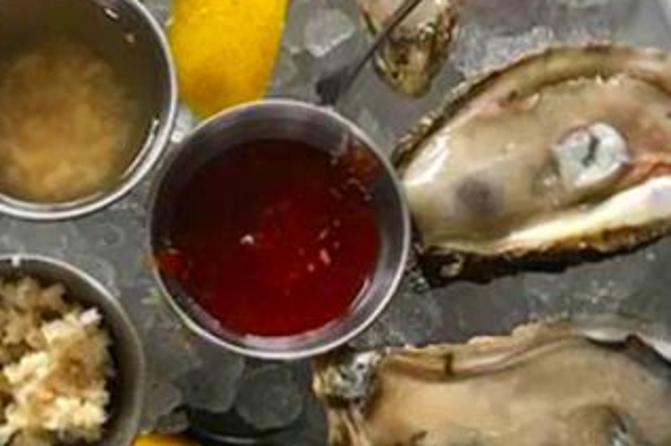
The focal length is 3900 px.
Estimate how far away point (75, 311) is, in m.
0.900
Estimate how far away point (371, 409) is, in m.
0.904
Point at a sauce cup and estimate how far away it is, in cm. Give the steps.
Position in the image: (324, 142)
Endpoints: (233, 108), (348, 341)
Size in pixels = √((348 - 233)² + (341 - 108)²) = 260 px
True size ≈ 6.0 cm
Depth = focal length × true size / size in pixels = 3900 × 6.0 / 260 = 90.0 cm
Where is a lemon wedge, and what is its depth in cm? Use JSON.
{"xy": [231, 15], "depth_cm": 91.2}
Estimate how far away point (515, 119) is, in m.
0.922
